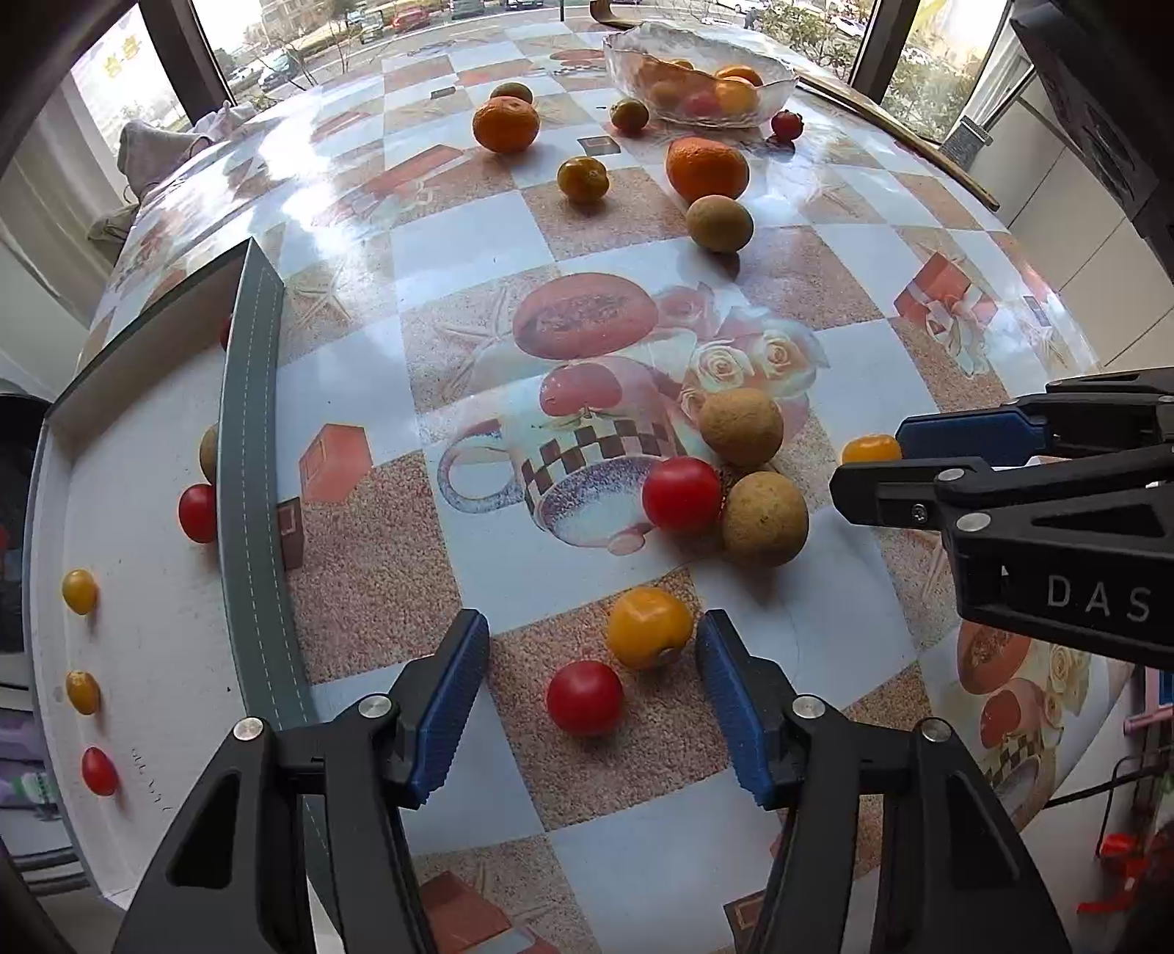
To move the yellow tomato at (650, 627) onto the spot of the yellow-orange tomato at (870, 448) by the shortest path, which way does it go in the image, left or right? Right.
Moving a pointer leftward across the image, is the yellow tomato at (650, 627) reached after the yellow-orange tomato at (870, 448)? Yes.
